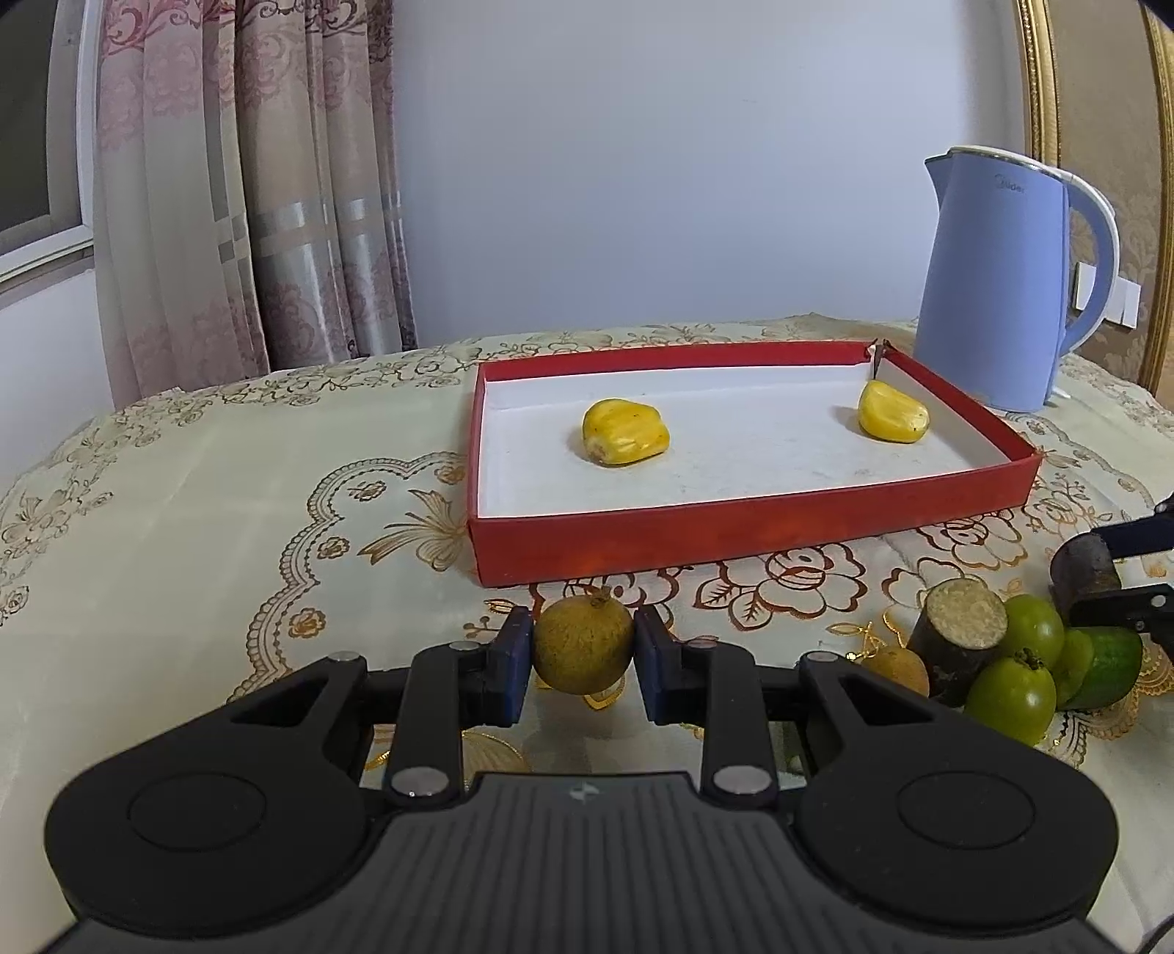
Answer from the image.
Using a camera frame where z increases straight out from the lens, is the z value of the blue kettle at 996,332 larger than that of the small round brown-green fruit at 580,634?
Yes
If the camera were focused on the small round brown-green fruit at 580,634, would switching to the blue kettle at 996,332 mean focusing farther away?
Yes
